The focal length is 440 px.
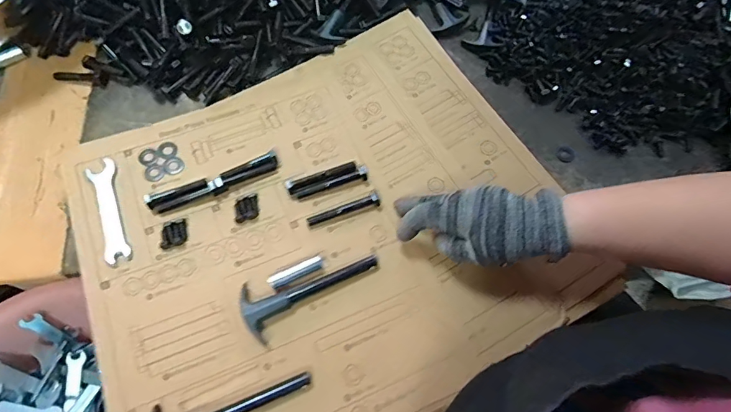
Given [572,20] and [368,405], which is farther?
[572,20]

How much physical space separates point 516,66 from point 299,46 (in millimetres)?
264

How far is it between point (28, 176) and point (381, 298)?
0.403 metres

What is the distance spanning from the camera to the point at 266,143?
0.466 metres

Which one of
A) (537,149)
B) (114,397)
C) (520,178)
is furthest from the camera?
(537,149)

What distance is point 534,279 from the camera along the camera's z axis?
417 millimetres

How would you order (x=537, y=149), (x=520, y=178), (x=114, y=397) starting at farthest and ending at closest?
(x=537, y=149)
(x=520, y=178)
(x=114, y=397)

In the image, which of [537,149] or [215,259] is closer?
[215,259]

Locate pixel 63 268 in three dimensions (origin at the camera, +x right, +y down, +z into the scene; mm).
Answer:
(-302, 63, 436)

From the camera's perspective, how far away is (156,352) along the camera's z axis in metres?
0.378

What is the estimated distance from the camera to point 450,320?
404 millimetres

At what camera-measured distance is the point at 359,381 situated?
37.6 cm

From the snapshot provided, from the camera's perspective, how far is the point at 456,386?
377mm

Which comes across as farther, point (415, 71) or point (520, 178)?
point (415, 71)

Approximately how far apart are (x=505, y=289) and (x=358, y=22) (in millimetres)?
368

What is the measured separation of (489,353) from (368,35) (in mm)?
385

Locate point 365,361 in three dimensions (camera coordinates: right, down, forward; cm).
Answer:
(0.0, 13.7, 38.4)

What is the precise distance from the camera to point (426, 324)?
402mm

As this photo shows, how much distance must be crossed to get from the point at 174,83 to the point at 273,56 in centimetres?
12.0

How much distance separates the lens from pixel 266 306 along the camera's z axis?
0.385 metres

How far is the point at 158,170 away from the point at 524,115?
0.411 m

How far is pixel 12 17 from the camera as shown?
515mm

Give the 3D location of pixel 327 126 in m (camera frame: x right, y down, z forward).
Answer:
(-0.041, -0.088, 0.479)
